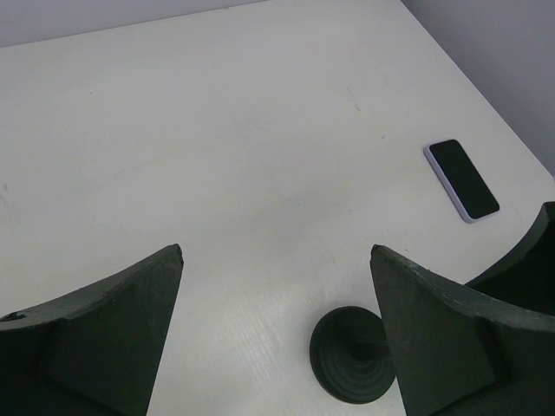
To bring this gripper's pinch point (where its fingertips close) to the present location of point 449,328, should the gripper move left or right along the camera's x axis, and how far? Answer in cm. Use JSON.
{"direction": "right", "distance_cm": 4.2}

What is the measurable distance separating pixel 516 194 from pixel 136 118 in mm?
639

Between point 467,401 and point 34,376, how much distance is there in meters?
0.088

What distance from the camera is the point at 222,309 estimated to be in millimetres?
409

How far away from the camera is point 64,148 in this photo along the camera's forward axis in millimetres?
445

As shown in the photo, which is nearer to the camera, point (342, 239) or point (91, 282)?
point (91, 282)

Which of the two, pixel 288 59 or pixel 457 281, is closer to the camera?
pixel 457 281

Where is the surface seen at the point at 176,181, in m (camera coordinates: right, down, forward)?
(-0.140, -0.043, 0.461)

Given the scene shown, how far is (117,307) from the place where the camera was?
9.1 cm

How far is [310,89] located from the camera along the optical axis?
58.2cm

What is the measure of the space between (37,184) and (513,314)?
0.497 m

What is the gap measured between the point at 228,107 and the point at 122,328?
1.578ft

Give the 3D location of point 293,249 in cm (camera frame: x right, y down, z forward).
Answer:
(1.8, 4.8, 46.0)

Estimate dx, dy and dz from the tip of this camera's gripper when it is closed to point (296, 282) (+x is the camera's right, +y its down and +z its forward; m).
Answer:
(0.023, 0.073, 0.293)

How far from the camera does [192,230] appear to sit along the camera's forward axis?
43.9 cm

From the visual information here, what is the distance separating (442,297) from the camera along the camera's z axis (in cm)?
8.7

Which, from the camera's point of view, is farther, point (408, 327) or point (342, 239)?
point (342, 239)

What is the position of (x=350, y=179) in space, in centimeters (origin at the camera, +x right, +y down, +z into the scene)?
(11.0, -5.2, 52.7)

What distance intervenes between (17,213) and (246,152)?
0.297 metres

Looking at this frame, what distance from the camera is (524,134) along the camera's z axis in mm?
693

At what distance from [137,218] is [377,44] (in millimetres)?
564

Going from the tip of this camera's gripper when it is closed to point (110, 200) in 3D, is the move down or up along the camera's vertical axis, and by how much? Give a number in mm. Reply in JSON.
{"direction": "up", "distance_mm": 34}

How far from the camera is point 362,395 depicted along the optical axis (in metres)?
0.396

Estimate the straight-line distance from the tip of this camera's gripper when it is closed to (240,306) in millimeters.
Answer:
287

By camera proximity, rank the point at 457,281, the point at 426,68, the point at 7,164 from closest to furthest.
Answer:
the point at 7,164
the point at 457,281
the point at 426,68

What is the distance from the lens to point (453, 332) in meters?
0.079

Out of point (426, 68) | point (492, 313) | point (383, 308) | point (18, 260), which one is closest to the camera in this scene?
point (492, 313)
